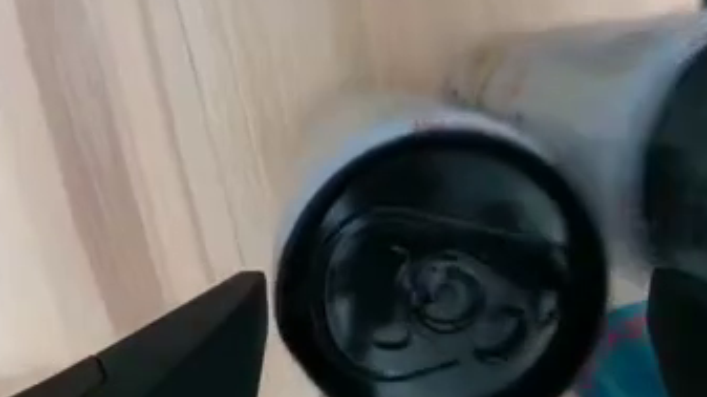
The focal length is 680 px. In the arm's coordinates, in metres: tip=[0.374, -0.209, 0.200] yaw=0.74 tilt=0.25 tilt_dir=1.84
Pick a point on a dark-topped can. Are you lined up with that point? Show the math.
Dark-topped can: at (441, 282)
Going straight down, the gripper lands at: (461, 284)
Offset right in the image ~ -0.004 m
Offset up in the image ~ 0.001 m
Image right, in the arm's axes = (cos(yaw), sin(yaw)) = (cos(0.74), sin(0.74)) = (0.738, 0.674)
Image up, in the arm's axes = (-sin(yaw), cos(yaw)) = (-0.674, 0.738)
Move = offset right * image right + offset up * image up = -0.004 * (0.738, 0.674) + 0.001 * (-0.674, 0.738) = (-0.004, -0.002) m
New position = tip + move = (0.374, -0.209) + (-0.004, -0.002) = (0.370, -0.211) m
Length of the move = sqrt((-0.004)**2 + (-0.002)**2) = 0.004 m
Lined up (within 0.02 m)? 0.004 < 0.02, so yes
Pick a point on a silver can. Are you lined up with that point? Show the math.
Silver can: at (703, 114)
Going straight down, the gripper lands at: (461, 284)
Offset right in the image ~ 0.042 m
Offset up in the image ~ 0.028 m
Image right, in the arm's axes = (cos(yaw), sin(yaw)) = (cos(0.74), sin(0.74)) = (0.738, 0.674)
Image up, in the arm's axes = (-sin(yaw), cos(yaw)) = (-0.674, 0.738)
Move = offset right * image right + offset up * image up = 0.042 * (0.738, 0.674) + 0.028 * (-0.674, 0.738) = (0.012, 0.049) m
New position = tip + move = (0.374, -0.209) + (0.012, 0.049) = (0.386, -0.160) m
Length of the move = sqrt(0.012**2 + 0.049**2) = 0.050 m
Lined up (within 0.02 m)? 0.050 >= 0.02, so no
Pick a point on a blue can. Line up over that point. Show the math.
Blue can: at (624, 395)
Going straight down, the gripper lands at: (461, 284)
Offset right in the image ~ 0.057 m
Offset up in the image ~ -0.051 m
Image right, in the arm's axes = (cos(yaw), sin(yaw)) = (cos(0.74), sin(0.74)) = (0.738, 0.674)
Image up, in the arm's axes = (-sin(yaw), cos(yaw)) = (-0.674, 0.738)
Move = offset right * image right + offset up * image up = 0.057 * (0.738, 0.674) + (-0.051) * (-0.674, 0.738) = (0.076, 0.001) m
New position = tip + move = (0.374, -0.209) + (0.076, 0.001) = (0.450, -0.208) m
Length of the move = sqrt(0.076**2 + 0.001**2) = 0.076 m
Already lined up (within 0.02 m)? 0.076 >= 0.02, so no
